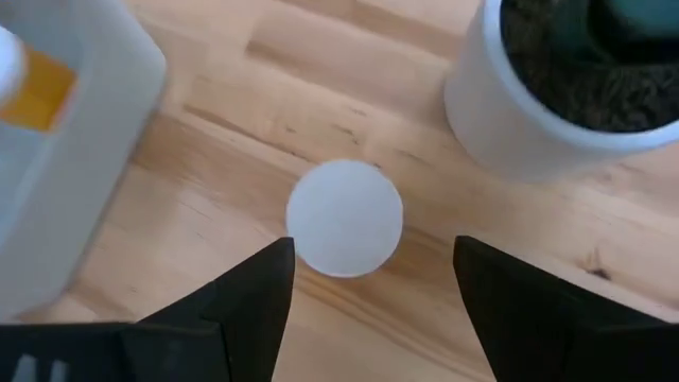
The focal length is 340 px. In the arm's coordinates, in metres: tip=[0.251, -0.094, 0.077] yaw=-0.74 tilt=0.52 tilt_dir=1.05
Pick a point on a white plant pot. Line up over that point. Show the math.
White plant pot: at (552, 106)
Going straight down, the gripper lands at: (384, 247)
Offset right in the image ≈ 0.068 m
Offset up in the image ≈ 0.056 m
Image right, in the arm's axes = (cos(yaw), sin(yaw)) = (cos(-0.74), sin(-0.74)) = (0.738, -0.674)
Image up, in the arm's axes = (-sin(yaw), cos(yaw)) = (0.674, 0.738)
Move = offset right * image right + offset up * image up = 0.068 * (0.738, -0.674) + 0.056 * (0.674, 0.738) = (0.088, -0.005) m
Target = tip + move = (0.251, -0.094) + (0.088, -0.005) = (0.339, -0.099) m
Distance to move = sqrt(0.088^2 + (-0.005)^2) = 0.088 m
Lined up before moving (within 0.02 m)? 0.088 >= 0.02, so no
